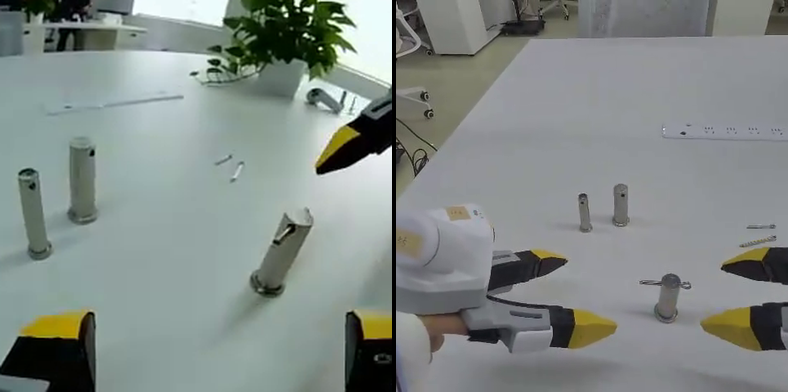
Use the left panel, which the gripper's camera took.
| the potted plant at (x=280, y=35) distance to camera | 0.751 m |
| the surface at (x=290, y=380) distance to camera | 0.145 m |
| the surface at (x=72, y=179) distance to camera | 0.210 m |
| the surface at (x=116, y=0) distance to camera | 3.788 m |
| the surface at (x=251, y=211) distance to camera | 0.289 m |
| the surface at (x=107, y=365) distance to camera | 0.136 m |
